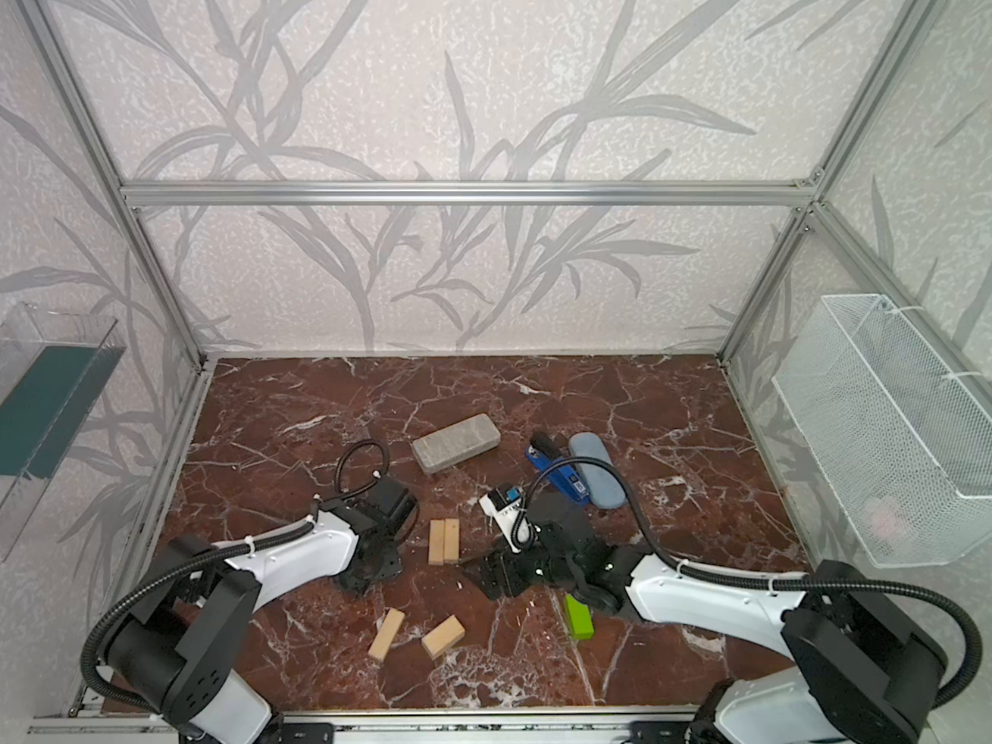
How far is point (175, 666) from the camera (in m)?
0.444
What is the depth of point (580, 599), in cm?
66.5
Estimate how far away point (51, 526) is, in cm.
82.7
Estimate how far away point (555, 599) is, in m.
0.892
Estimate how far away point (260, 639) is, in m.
0.857
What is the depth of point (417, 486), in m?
1.028
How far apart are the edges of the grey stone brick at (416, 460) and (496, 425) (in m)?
0.170
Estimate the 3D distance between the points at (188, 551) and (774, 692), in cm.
58.4
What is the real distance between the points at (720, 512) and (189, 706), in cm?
89.1
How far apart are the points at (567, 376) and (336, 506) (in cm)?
68.9
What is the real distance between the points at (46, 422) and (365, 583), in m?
0.456
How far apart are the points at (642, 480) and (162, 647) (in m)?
0.843
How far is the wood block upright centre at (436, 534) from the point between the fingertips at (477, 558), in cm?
11.4
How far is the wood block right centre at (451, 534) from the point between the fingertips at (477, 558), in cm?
10.5
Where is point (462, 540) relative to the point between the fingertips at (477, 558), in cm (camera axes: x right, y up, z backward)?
-1.8, 0.3, -9.8
